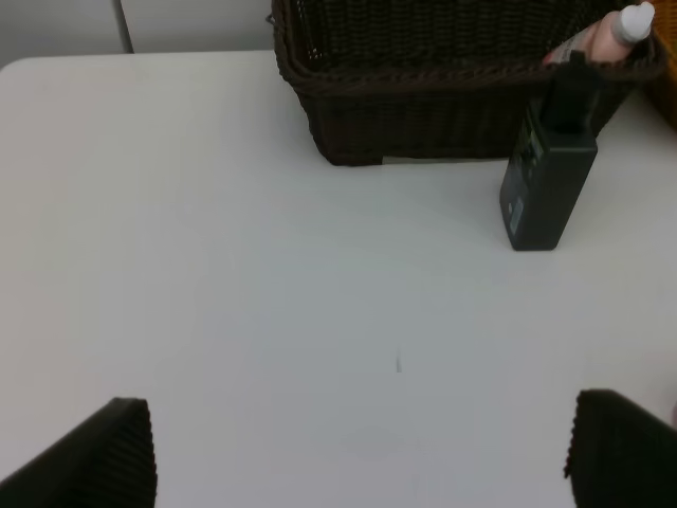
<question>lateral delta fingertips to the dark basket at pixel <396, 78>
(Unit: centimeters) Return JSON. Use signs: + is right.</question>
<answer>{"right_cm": 3.6}</answer>
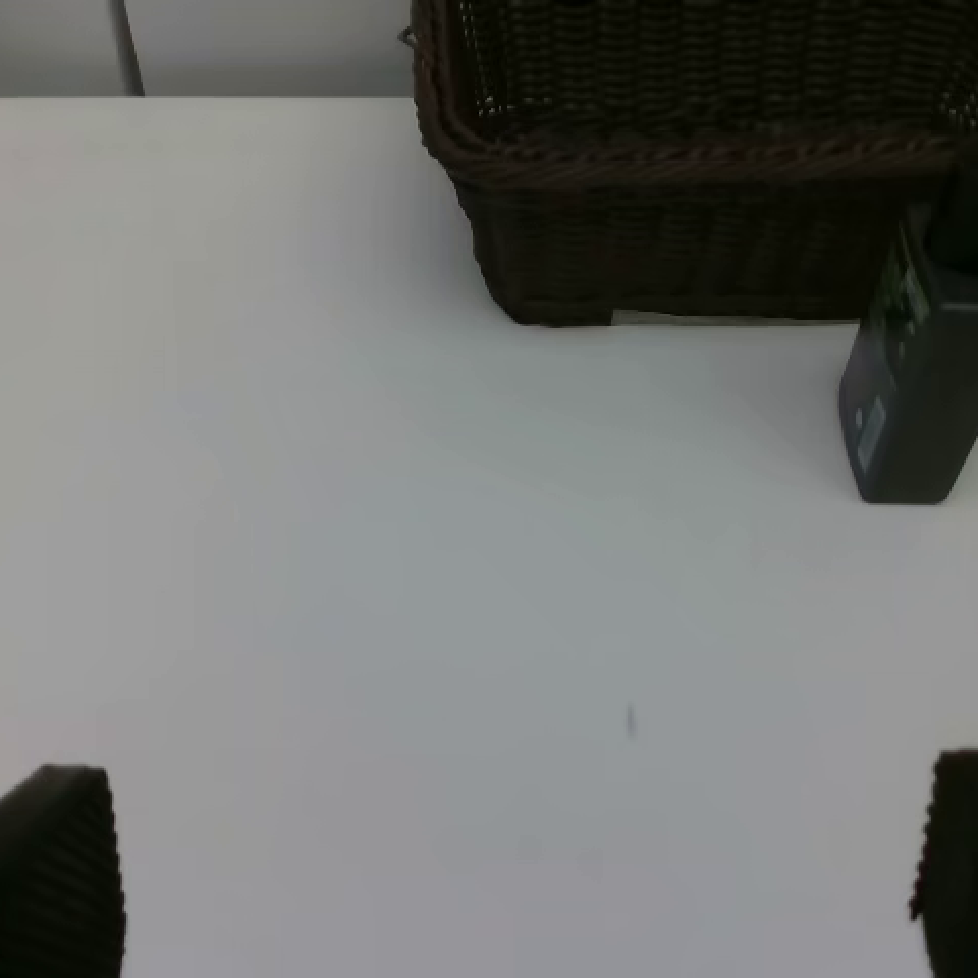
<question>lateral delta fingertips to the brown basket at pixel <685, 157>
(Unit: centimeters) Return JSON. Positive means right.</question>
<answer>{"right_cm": 7.2}</answer>
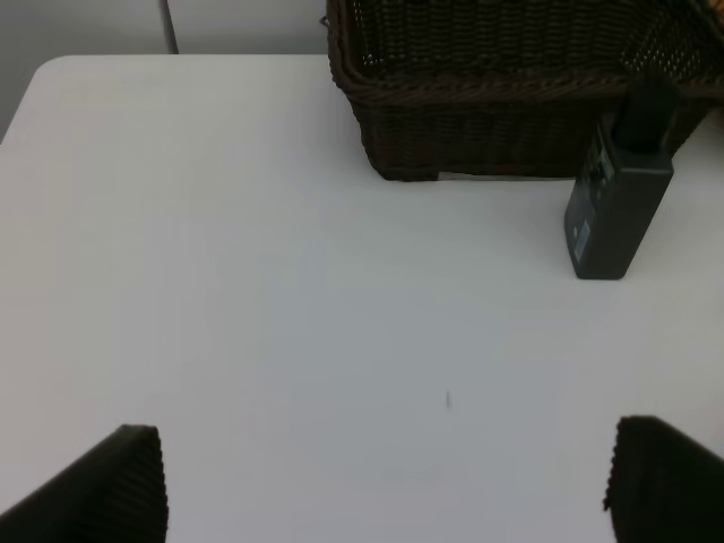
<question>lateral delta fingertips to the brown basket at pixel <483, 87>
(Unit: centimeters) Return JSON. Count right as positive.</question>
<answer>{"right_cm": 7.5}</answer>
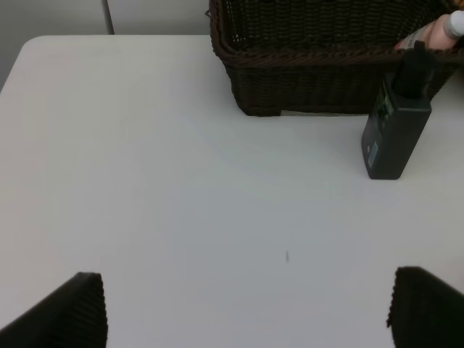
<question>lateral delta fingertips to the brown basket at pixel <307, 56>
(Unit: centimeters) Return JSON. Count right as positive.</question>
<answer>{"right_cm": 7.2}</answer>
